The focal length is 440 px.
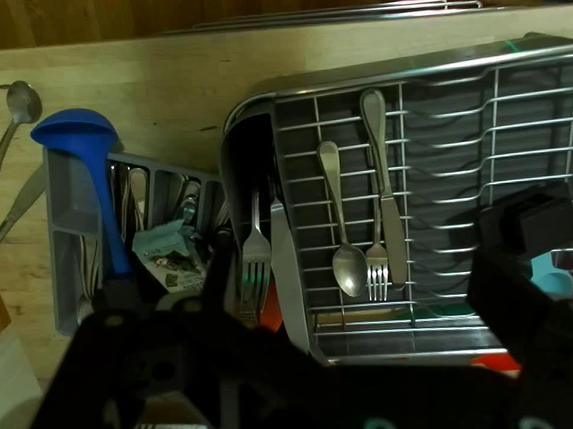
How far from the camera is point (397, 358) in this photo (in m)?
0.572

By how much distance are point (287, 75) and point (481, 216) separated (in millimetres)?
257

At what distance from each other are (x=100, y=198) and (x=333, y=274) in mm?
295

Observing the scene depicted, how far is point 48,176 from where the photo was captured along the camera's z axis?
1.713 ft

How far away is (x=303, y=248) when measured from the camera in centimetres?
53.6

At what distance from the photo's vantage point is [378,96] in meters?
0.440

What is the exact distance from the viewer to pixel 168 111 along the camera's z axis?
519mm

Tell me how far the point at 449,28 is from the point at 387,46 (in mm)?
63

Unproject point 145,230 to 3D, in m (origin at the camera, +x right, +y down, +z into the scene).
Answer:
(-0.180, 0.020, 0.549)

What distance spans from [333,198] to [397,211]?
2.92 inches

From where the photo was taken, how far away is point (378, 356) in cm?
57.5

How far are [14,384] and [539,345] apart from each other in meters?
1.210

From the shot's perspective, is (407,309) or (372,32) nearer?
(372,32)

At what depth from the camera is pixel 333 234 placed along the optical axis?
0.525 metres

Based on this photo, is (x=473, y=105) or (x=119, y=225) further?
(x=119, y=225)

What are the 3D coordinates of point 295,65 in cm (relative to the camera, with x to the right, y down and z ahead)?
(1.0, -16.6, 48.6)

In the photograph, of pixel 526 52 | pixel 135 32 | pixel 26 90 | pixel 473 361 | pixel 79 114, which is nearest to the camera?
pixel 526 52

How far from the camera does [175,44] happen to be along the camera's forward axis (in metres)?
0.485

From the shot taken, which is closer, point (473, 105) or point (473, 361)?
point (473, 105)

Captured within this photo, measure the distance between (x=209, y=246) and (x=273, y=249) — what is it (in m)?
0.168

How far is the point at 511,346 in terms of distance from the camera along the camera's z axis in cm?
13.6

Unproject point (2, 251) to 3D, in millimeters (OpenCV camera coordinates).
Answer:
(-421, 54, 632)

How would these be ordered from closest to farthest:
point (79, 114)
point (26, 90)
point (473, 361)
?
point (79, 114), point (26, 90), point (473, 361)
